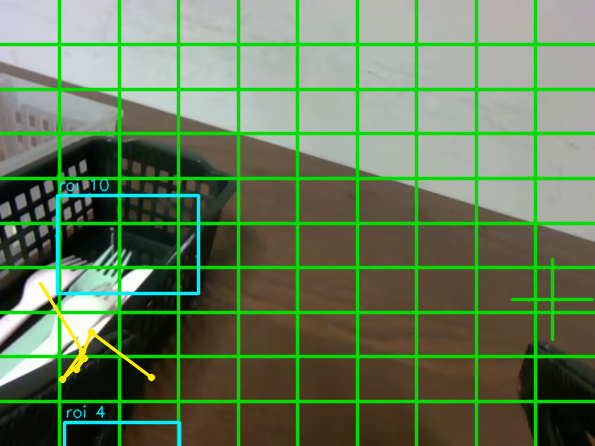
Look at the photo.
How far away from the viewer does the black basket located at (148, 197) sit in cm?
34.3 cm
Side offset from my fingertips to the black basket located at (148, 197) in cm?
15.6 cm left
